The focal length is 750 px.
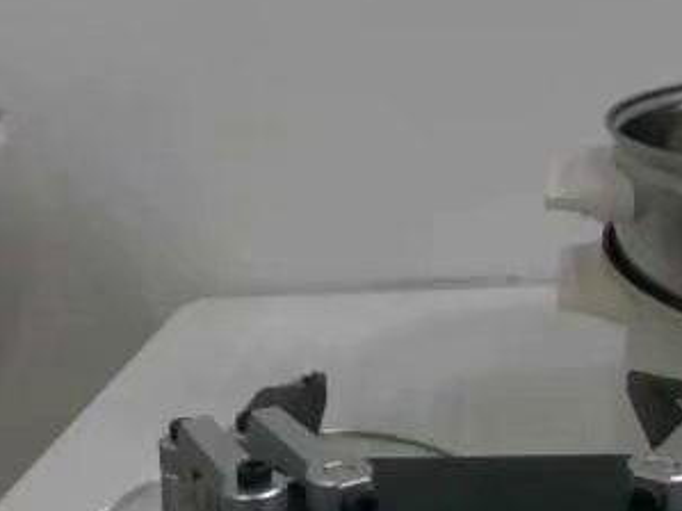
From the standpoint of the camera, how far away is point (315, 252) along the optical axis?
0.78 meters

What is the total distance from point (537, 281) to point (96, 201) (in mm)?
461

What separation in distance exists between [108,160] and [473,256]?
0.38 meters

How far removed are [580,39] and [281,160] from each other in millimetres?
310

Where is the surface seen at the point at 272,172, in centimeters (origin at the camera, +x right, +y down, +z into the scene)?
(-6.5, -8.4, 75.9)

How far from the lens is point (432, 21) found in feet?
2.20

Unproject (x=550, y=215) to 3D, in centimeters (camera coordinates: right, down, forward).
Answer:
(20.6, -3.9, 71.4)

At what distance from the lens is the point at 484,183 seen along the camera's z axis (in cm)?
71.7

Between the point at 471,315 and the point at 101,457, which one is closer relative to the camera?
the point at 101,457

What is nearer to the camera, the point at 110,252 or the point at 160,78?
the point at 160,78

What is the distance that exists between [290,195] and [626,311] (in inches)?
17.28

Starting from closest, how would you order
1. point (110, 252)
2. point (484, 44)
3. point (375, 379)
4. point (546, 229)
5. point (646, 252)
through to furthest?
point (646, 252) < point (375, 379) < point (484, 44) < point (546, 229) < point (110, 252)

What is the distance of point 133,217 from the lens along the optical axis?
2.659 feet

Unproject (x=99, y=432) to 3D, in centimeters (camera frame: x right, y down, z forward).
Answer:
(-17.8, 13.1, 59.7)

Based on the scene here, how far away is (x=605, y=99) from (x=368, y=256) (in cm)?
28.1

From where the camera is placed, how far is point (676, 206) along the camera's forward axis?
32.3cm

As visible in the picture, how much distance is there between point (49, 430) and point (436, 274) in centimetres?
50.1

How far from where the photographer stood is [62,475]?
0.55 meters

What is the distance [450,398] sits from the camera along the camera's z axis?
22.50 inches

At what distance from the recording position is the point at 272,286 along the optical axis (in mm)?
806

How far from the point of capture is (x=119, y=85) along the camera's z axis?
76.0 centimetres

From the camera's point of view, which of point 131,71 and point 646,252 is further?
point 131,71

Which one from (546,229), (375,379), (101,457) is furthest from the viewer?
(546,229)
